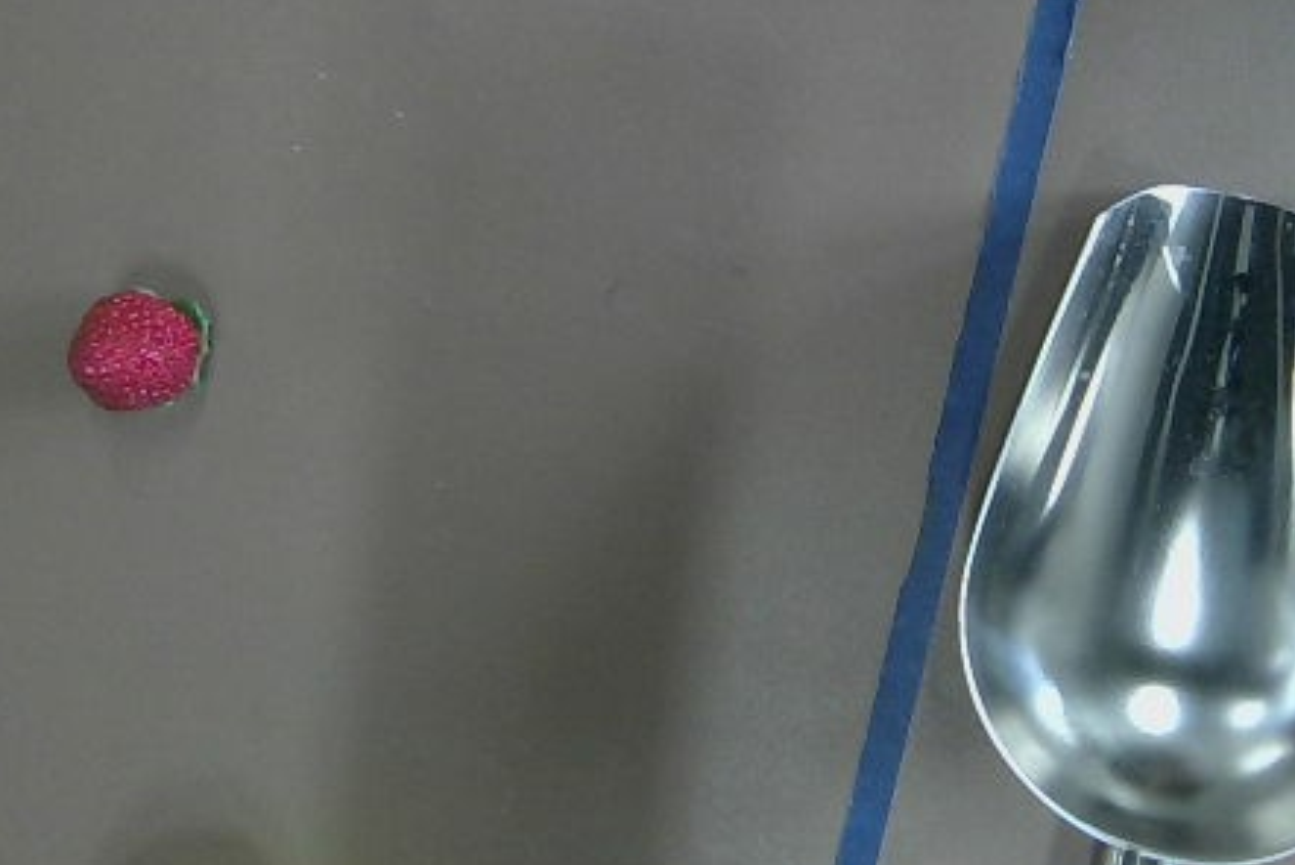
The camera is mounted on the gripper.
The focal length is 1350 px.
Operator: Let me know whether the strawberry at x=136, y=350 exceeds 0.52 inches in width. (Y/N)
Robot: Y.
Operator: How far does the metal scoop at x=1190, y=584 lie from the point of view of this shot? Answer in a sentence.
Robot: By my estimate, the metal scoop at x=1190, y=584 is 12.2 inches from the camera.
